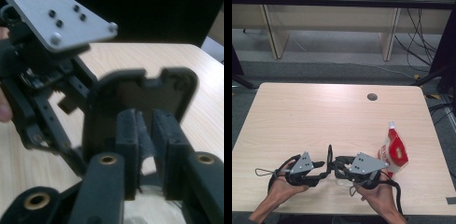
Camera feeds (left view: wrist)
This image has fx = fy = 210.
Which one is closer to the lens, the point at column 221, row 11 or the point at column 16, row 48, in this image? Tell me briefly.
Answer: Should be the point at column 16, row 48.
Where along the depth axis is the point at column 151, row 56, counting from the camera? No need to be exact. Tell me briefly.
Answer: 50 centimetres, roughly.
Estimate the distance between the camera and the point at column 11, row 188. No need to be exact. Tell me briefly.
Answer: Around 21 centimetres.
